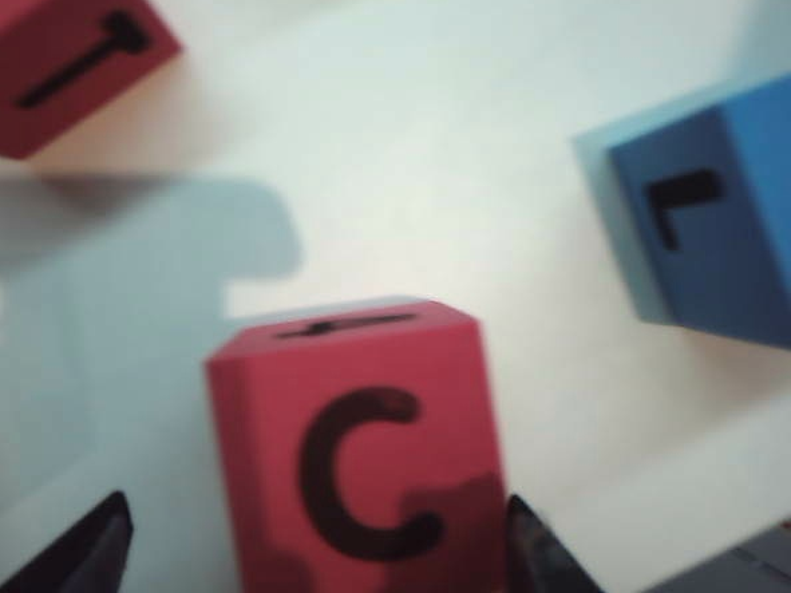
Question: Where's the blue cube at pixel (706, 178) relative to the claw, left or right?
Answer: right

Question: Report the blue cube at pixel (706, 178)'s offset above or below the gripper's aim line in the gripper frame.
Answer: up 3.6 cm

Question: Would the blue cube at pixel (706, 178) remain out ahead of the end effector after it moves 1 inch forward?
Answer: yes

